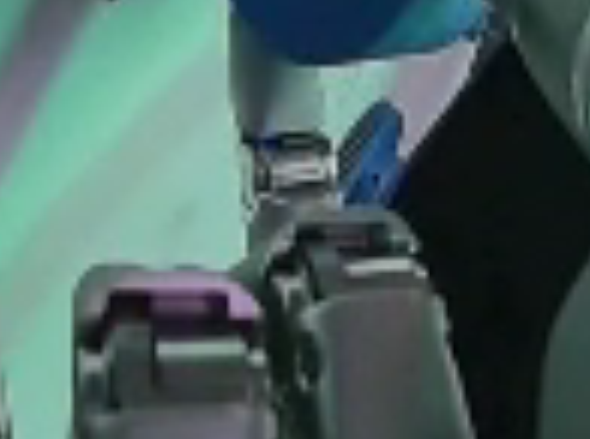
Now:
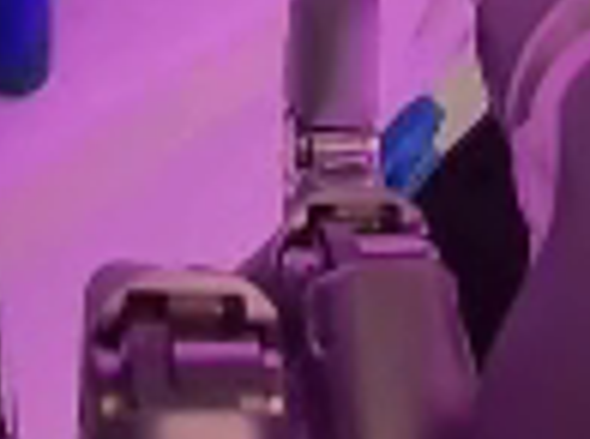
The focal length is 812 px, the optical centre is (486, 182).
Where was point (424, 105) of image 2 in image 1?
[381, 112]
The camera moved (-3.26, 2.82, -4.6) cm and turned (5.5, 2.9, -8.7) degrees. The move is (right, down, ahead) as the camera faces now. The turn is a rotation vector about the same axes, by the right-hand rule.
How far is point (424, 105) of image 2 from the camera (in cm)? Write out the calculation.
Match in image 1: (381, 112)
Lens distortion: too large to triangulate
Depth by eye ≈ 38.9 cm
